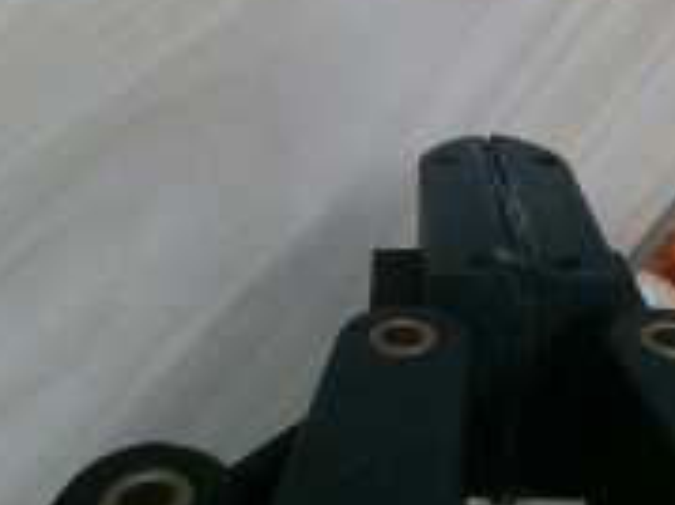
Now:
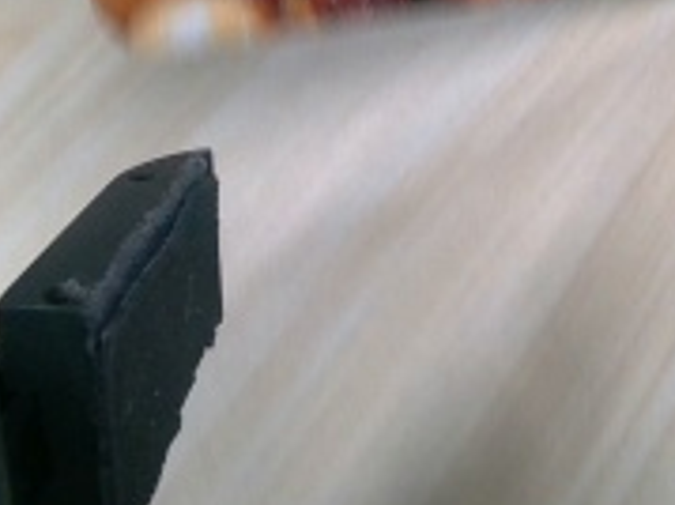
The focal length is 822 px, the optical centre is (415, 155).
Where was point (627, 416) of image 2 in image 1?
out of view
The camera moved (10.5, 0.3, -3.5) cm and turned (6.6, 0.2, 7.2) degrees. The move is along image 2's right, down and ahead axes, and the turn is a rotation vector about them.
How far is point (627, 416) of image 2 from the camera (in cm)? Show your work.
In image 1: out of view, so can't triangulate
Depth by eye ≈ 14.8 cm
